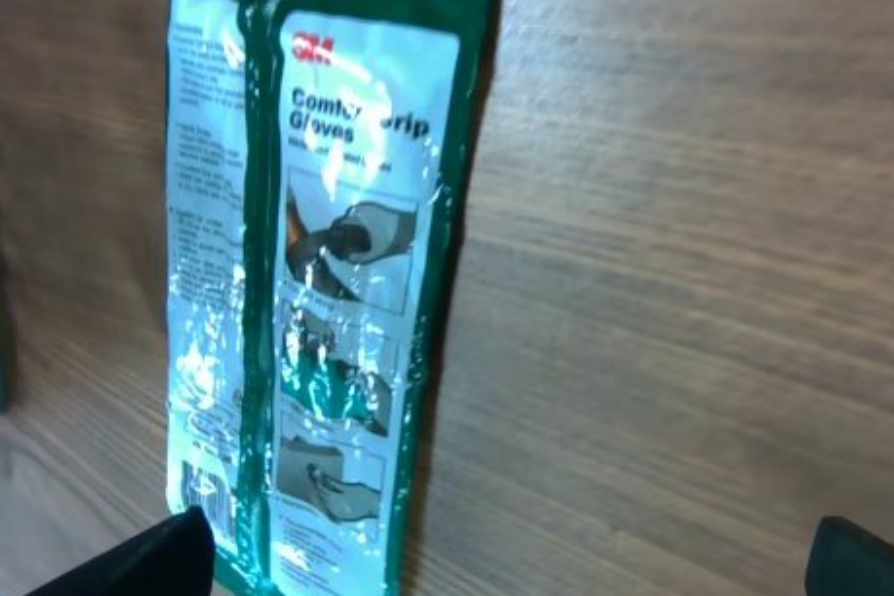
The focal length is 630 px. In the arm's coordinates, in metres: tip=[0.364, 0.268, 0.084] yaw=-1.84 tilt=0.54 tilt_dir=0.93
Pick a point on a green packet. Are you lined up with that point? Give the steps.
Green packet: pixel (324, 53)
Spot straight below the gripper: (677, 370)
Gap right in the picture ≈ -0.107 m
Gap up in the picture ≈ 0.088 m
Picture right, in the arm's axes = (cos(yaw), sin(yaw)) = (cos(-1.84), sin(-1.84)) = (-0.266, -0.964)
Picture up, in the arm's axes = (-sin(yaw), cos(yaw)) = (0.964, -0.266)
Move = gap right × picture right + gap up × picture up = -0.107 × (-0.266, -0.964) + 0.088 × (0.964, -0.266) = (0.113, 0.080) m
Target = tip + move = (0.364, 0.268) + (0.113, 0.080) = (0.477, 0.348) m
Length of the move = √(0.113² + 0.080²) = 0.138 m
Lined up (within 0.02 m)? 0.138 ≥ 0.02, so no
